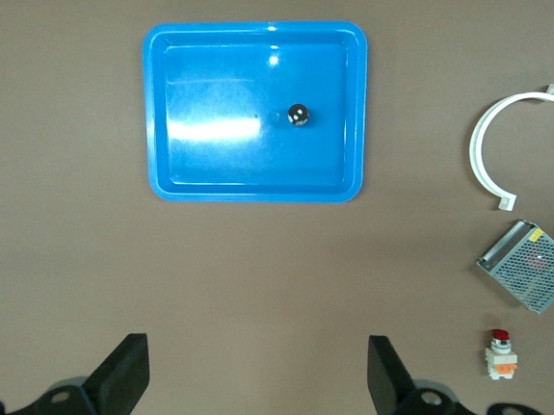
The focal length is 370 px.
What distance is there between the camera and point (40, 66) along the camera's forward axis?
1.965 ft

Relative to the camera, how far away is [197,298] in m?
0.642

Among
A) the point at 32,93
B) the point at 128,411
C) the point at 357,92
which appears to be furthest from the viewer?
the point at 32,93

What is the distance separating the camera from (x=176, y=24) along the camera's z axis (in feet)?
1.810

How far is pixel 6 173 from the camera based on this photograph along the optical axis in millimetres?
628

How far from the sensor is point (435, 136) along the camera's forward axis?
1.911ft

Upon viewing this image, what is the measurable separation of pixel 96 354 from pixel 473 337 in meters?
0.665

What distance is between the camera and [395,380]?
0.377 ft

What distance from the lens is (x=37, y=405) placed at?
0.101 meters

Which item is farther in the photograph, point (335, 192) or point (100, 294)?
point (100, 294)

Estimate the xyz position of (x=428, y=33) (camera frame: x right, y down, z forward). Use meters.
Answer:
(0.228, -0.263, 0.561)

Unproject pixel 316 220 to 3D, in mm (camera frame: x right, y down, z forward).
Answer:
(65, 22, 612)

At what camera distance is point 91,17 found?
1.916 ft

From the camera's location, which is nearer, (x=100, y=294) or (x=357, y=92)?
(x=357, y=92)

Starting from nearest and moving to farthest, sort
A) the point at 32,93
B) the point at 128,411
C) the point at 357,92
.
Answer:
the point at 128,411, the point at 357,92, the point at 32,93

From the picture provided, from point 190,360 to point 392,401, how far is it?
61.5 centimetres

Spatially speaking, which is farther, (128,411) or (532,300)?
(532,300)

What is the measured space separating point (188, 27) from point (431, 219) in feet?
1.561

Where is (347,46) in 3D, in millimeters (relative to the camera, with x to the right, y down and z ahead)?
(105, -240, 558)

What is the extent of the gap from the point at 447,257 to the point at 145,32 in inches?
23.71

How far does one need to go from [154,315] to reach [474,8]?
27.94 inches

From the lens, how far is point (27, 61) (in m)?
0.599

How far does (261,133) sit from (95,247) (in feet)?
1.128
